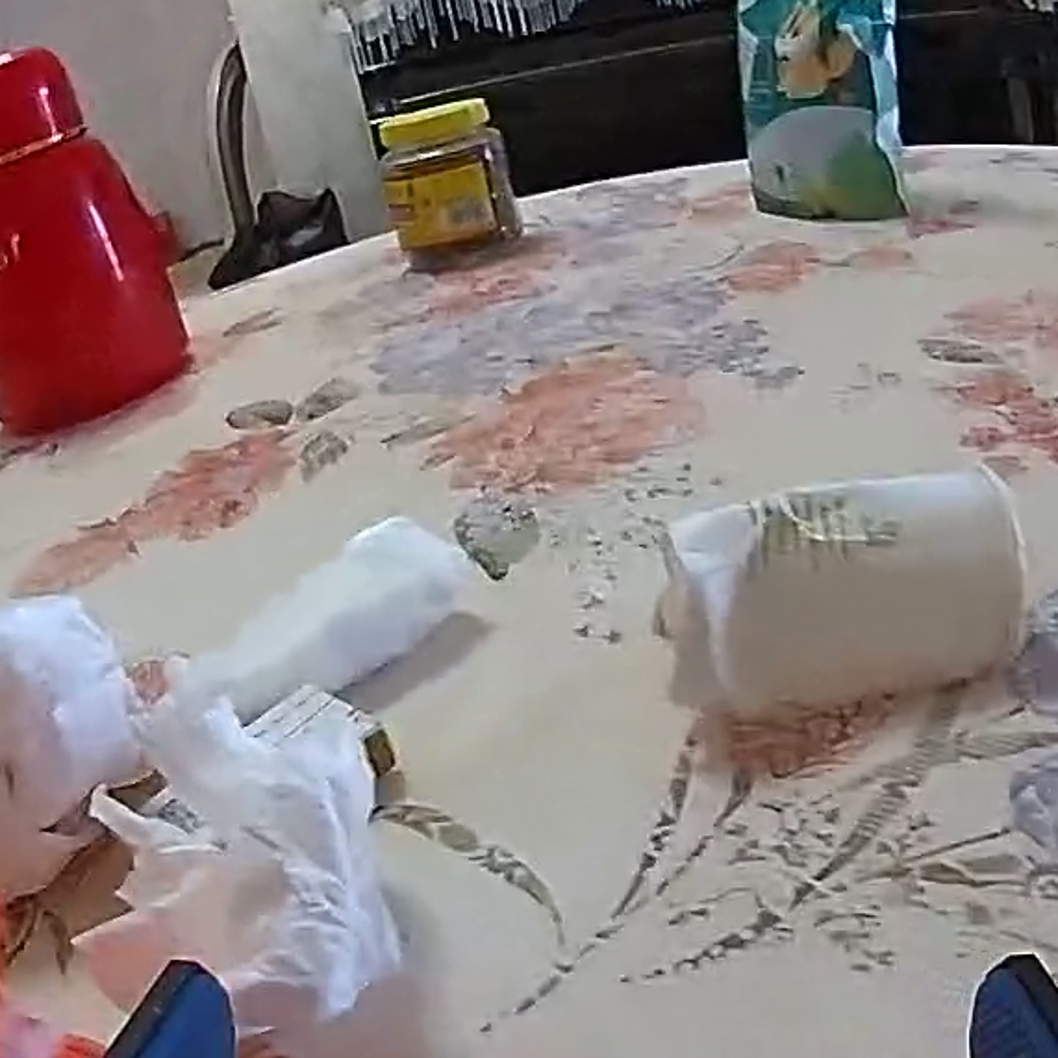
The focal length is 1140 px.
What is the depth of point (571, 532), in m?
0.373
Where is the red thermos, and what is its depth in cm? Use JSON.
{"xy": [49, 251], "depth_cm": 58.0}
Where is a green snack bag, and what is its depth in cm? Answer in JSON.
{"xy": [816, 36], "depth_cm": 60.2}
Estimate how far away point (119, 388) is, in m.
0.628
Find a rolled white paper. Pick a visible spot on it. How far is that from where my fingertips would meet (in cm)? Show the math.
Where the fingertips would meet: at (614, 1003), depth ≈ 12.9 cm
Rolled white paper: at (856, 586), depth ≈ 25.5 cm
Ahead = object depth − fingertip depth = 25.5 − 12.9 = 12.6 cm
Right of the fingertips ≈ 5.6 cm
Down from the fingertips ≈ -6.0 cm
Distance = √(ahead² + right² + down²) = √(12.6² + 5.6² + (-6.0)²) = 15.0 cm
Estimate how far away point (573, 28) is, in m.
2.118
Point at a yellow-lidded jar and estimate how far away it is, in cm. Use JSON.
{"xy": [447, 186], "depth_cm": 70.6}
